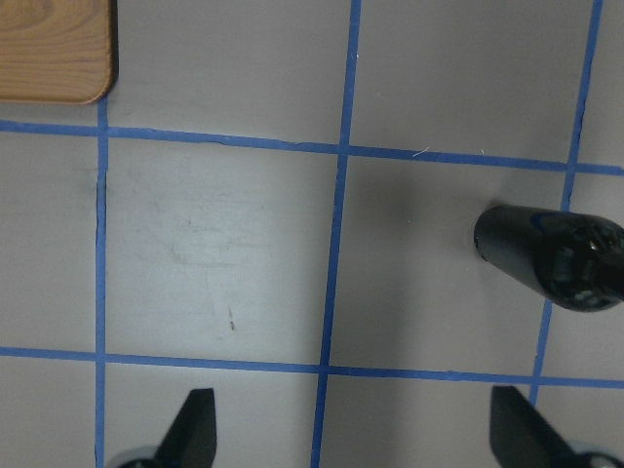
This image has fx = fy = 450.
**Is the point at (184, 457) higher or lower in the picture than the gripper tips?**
lower

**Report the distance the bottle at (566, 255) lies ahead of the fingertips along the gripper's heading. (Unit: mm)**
approx. 166 millimetres

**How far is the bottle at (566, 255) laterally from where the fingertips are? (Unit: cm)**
right by 17 centimetres

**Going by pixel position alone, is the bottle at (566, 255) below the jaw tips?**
no

